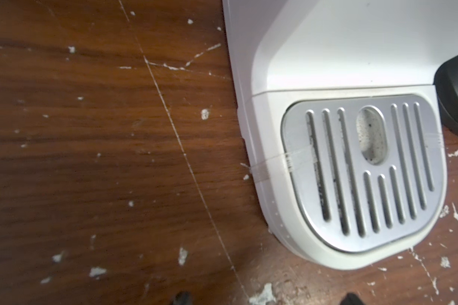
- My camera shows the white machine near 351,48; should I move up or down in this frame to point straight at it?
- Up.
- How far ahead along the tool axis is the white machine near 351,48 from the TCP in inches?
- 2.0 inches.
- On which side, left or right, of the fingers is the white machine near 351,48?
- Right.
